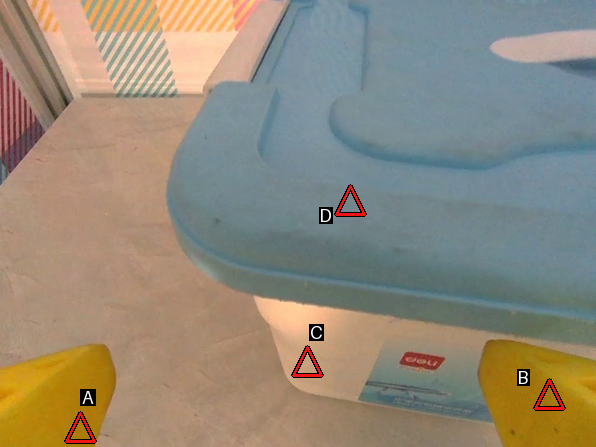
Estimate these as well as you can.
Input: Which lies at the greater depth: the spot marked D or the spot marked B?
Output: That's the spot marked D.
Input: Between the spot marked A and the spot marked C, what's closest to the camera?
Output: That would be the spot marked A.
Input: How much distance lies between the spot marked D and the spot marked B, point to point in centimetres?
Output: Roughly 5.6 centimeters.
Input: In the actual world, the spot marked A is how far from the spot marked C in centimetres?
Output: About 10.6 centimeters.
